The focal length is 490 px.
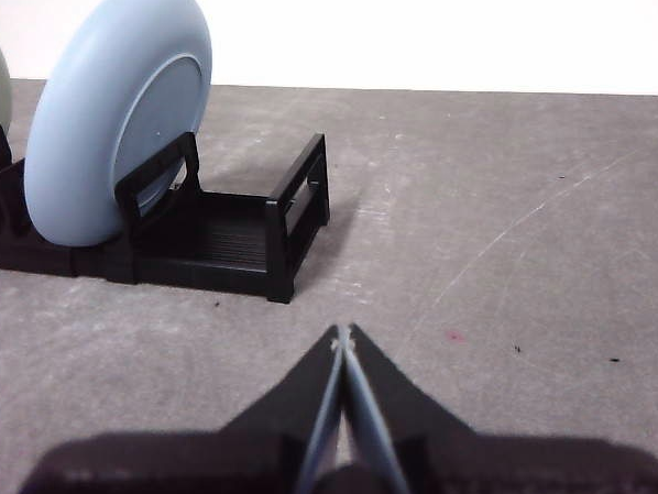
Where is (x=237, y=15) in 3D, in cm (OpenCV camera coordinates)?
(-13.8, -34.7, 74.9)

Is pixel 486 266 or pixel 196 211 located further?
pixel 196 211

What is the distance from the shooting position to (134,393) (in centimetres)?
27.9

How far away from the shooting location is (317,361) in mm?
105

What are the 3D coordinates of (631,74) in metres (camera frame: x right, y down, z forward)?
(0.418, -0.240, 0.675)

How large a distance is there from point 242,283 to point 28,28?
29.93 inches

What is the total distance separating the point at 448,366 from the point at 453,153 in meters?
0.313

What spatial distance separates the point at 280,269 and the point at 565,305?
18.7cm

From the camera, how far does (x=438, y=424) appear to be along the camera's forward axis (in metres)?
0.081

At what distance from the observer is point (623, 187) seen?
1.486 feet

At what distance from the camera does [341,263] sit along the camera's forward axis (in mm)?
376

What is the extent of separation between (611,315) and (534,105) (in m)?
0.431

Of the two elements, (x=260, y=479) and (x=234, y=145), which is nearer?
(x=260, y=479)

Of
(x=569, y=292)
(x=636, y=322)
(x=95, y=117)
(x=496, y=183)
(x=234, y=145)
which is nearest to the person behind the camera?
(x=95, y=117)

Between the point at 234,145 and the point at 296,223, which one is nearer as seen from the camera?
the point at 296,223

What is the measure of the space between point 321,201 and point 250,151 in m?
0.189

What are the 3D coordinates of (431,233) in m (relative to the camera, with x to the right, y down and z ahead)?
(0.084, -0.011, 0.403)

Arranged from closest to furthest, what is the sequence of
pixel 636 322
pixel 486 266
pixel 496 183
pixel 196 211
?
1. pixel 636 322
2. pixel 486 266
3. pixel 196 211
4. pixel 496 183

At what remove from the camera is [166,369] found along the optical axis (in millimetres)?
293

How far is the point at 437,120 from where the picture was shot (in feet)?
2.050

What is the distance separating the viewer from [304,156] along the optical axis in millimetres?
355

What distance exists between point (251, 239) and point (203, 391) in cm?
15.0

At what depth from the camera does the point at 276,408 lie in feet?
0.284
